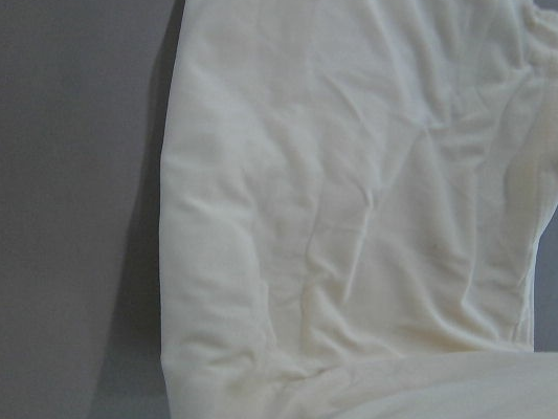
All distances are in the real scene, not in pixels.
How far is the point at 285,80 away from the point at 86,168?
0.371ft

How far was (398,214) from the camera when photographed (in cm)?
30.1

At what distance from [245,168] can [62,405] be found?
0.141 m

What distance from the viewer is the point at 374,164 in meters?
0.291

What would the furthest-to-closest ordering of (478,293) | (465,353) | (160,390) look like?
1. (478,293)
2. (465,353)
3. (160,390)

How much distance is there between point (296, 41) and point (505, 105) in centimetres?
16.8

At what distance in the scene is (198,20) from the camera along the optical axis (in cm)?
24.4

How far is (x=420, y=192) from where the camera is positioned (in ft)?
1.010

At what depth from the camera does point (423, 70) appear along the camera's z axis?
0.311 m

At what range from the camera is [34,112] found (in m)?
0.213

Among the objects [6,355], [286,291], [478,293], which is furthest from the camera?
[478,293]

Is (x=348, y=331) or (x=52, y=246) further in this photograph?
(x=348, y=331)

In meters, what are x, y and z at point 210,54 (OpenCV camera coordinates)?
(-0.034, -0.077, 0.247)

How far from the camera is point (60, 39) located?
0.711ft

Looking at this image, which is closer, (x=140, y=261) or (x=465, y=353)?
(x=140, y=261)

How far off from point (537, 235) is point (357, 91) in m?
0.185

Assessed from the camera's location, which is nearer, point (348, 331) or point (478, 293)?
point (348, 331)

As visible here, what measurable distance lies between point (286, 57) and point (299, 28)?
0.018 meters

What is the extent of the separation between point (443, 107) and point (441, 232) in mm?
81

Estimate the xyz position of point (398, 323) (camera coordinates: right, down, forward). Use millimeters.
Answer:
(74, 71, 300)

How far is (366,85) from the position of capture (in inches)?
11.41

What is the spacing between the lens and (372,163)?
290mm

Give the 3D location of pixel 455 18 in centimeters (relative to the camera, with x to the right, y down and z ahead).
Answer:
(11.6, -12.5, 32.2)
